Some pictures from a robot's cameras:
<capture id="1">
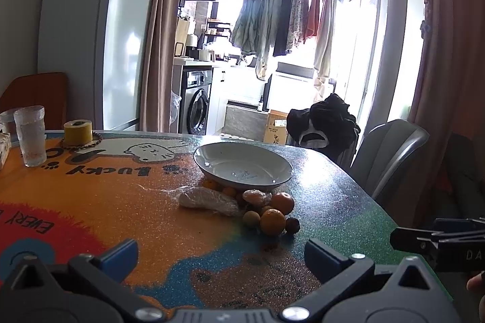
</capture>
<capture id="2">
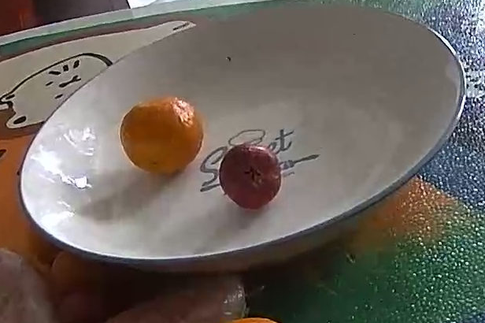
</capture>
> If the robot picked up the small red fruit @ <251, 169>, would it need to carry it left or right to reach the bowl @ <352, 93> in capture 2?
Right
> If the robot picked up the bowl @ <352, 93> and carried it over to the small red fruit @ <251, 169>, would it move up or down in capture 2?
Down
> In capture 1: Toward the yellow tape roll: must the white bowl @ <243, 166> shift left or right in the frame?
Left
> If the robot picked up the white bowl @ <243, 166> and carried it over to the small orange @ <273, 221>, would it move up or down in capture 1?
Down
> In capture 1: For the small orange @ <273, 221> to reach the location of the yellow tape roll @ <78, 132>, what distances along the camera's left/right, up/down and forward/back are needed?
44.2 centimetres left; 18.5 centimetres up; 20.6 centimetres forward
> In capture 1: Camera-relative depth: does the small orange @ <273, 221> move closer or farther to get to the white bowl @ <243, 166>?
Farther
